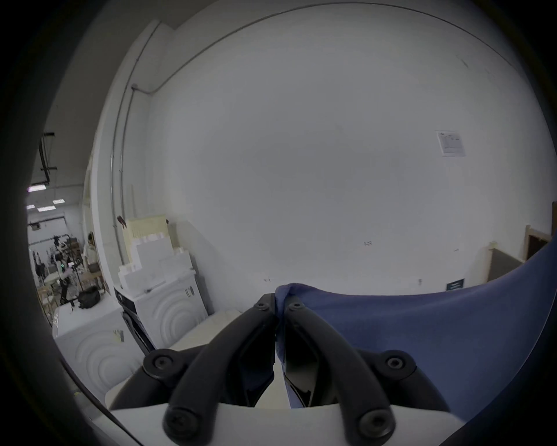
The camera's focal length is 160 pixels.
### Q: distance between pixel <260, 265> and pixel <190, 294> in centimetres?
Close to 57.9 centimetres.

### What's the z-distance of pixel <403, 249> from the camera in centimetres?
The camera is 76.7 centimetres from pixel <403, 249>.

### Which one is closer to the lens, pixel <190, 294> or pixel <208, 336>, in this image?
Pixel <208, 336> is the nearer one.

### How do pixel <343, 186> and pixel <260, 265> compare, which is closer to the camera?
It looks like pixel <343, 186> is nearer.

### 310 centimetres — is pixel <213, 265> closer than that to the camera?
Yes

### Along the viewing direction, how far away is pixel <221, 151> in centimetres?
Somewhere near 109.7 centimetres.

